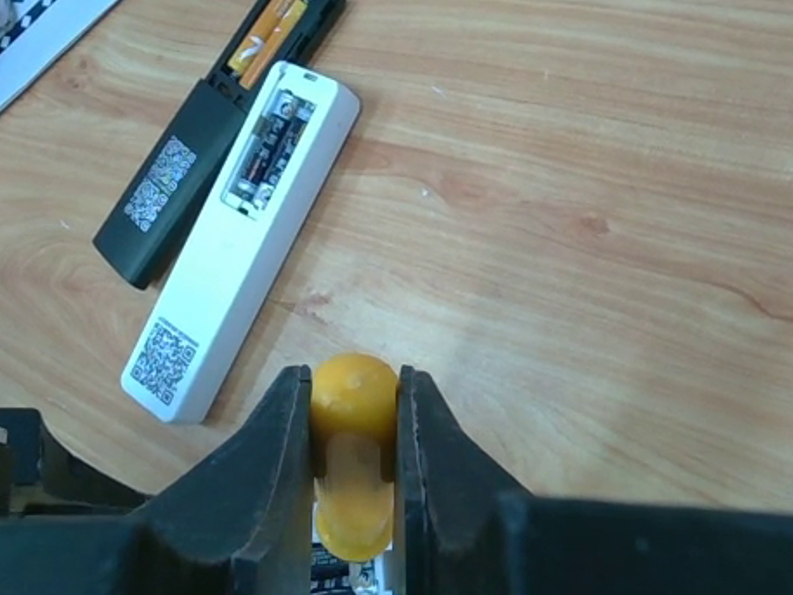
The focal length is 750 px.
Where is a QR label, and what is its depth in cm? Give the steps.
Position in the image: (160, 366)
Opposite edges: (148, 390), (179, 331)
Size in the image = √((179 − 148)² + (390 − 331)²) = 67 px
Real size ≈ 2.7 cm
Depth = focal length × real size / size in the image = 750 × 2.7 / 67 = 30.2 cm
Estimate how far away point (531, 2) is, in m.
0.27
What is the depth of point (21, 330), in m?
0.37
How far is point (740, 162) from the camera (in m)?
0.23
